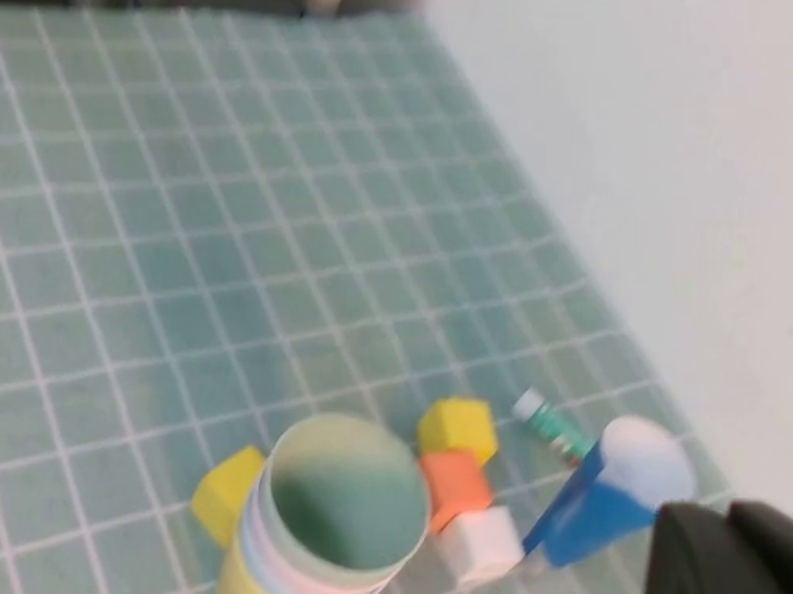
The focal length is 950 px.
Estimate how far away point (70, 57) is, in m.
0.745
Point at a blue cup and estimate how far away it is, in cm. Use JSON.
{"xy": [636, 470], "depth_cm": 52.1}
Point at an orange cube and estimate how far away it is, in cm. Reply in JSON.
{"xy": [457, 484], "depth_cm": 57.2}
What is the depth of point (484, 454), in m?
0.604
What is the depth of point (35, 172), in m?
0.662
